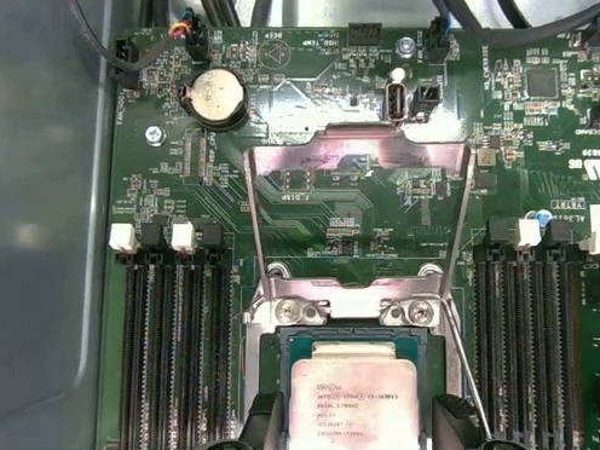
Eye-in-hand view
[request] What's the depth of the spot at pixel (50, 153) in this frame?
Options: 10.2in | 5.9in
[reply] 5.9in
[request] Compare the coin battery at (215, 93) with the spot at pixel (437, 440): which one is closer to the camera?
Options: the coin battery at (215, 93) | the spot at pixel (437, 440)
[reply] the spot at pixel (437, 440)
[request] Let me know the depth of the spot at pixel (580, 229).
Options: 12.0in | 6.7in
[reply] 6.7in
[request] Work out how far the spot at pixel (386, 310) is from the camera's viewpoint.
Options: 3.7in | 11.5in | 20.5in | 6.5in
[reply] 6.5in
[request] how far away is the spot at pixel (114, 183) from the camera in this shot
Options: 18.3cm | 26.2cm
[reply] 18.3cm
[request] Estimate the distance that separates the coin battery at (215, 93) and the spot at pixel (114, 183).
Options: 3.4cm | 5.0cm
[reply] 5.0cm
